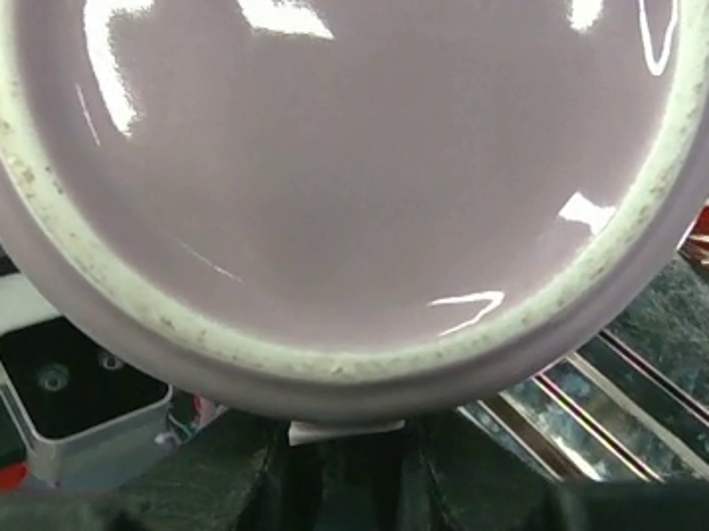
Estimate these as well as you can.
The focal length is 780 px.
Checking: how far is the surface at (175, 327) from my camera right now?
81 mm.
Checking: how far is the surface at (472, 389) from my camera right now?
85 mm.
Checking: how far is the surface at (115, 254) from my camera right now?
81 mm.
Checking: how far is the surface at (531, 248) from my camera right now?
84 mm.
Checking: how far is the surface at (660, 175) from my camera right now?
82 mm.
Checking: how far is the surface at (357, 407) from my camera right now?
83 mm.
